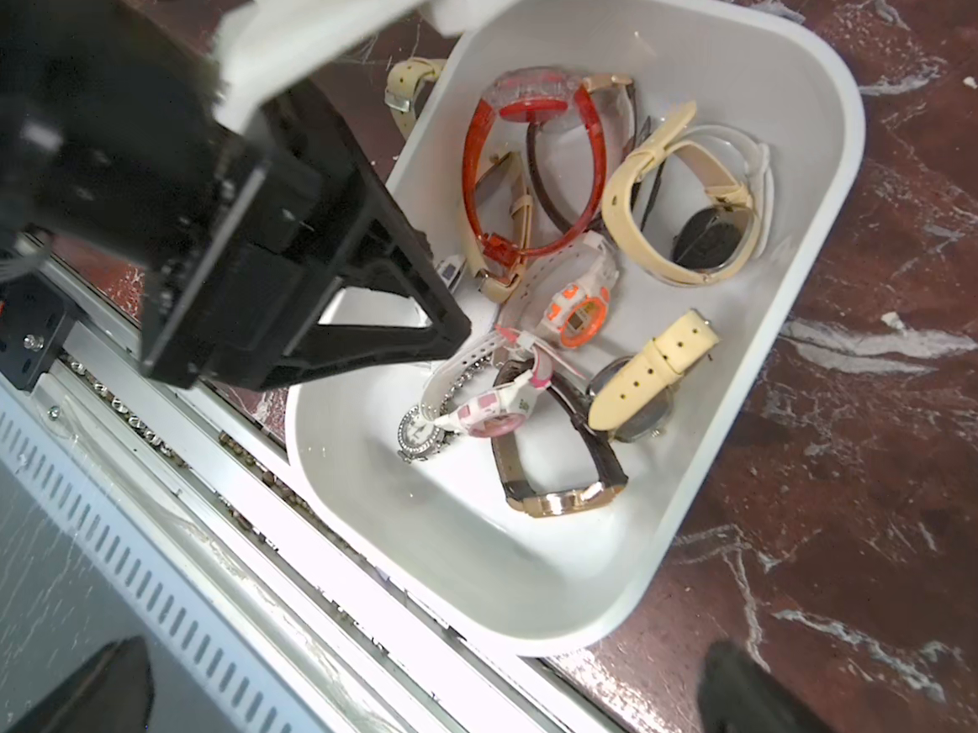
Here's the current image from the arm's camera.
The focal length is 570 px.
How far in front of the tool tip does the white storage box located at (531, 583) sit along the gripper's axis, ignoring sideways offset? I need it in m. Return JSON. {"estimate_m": 0.126}
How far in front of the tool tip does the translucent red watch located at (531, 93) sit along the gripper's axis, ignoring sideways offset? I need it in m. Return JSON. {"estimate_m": 0.193}
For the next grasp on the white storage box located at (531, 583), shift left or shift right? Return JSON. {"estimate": "right"}
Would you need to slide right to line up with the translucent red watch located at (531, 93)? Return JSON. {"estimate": true}
